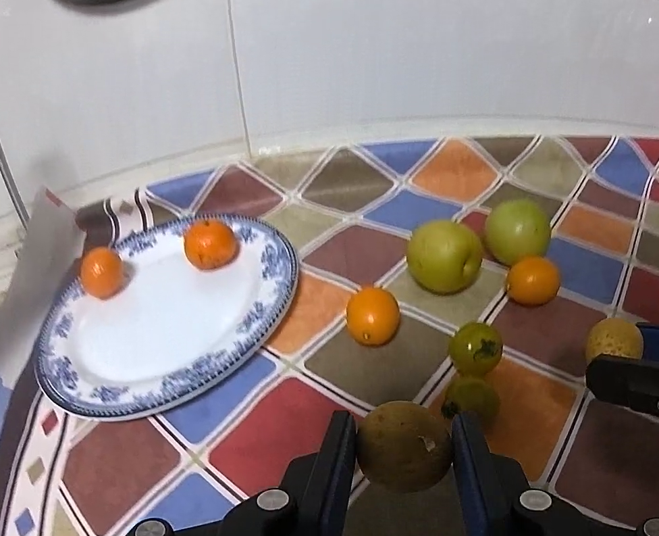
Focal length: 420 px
Tell me how far into the scene the spot at (357, 247) sits, measured from the camera. [millimetres]
Answer: Roughly 329 mm.
What distance is the spot at (393, 155) from the camera at? [millimetres]
Answer: 393 mm or so.
Please determine whether the spot at (323, 9) is closer to the camera than the spot at (99, 392). Reply YES or NO.
Answer: NO
what is distance of the spot at (518, 174) to the camera
[millimetres]
Answer: 399 mm or so.
The spot at (365, 218) is how far from the camera? [millimetres]
Answer: Its depth is about 365 mm.
Estimate the distance between the camera and the spot at (235, 490). [millimetres]
Answer: Roughly 176 mm from the viewpoint.
